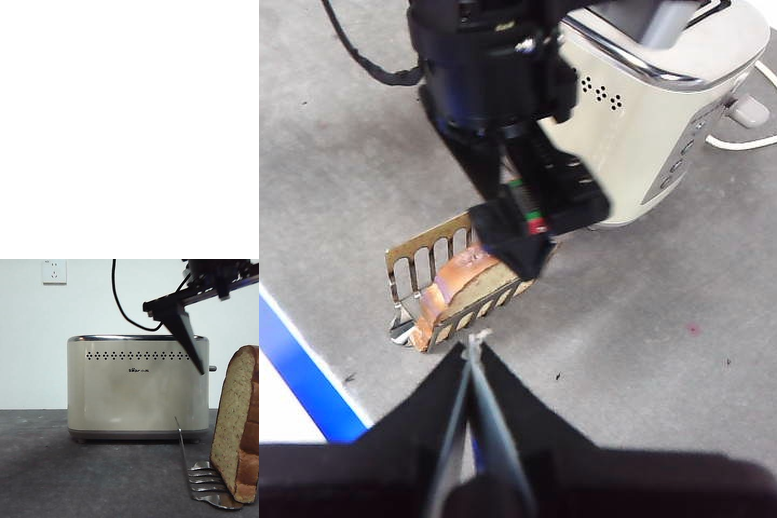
How far should the end effector advance along its axis to be level with the rack located at 450,275?
Options: 82 mm | 147 mm
=> 147 mm
How far laterally do the gripper fingers have to travel to be aligned with the toaster located at 665,108?
Options: right 130 mm | left 130 mm
=> right 130 mm
If the hand keeps moving straight where it points, how far until the fingertips are level with the toaster located at 665,108?
Options: 240 mm | 432 mm
=> 240 mm
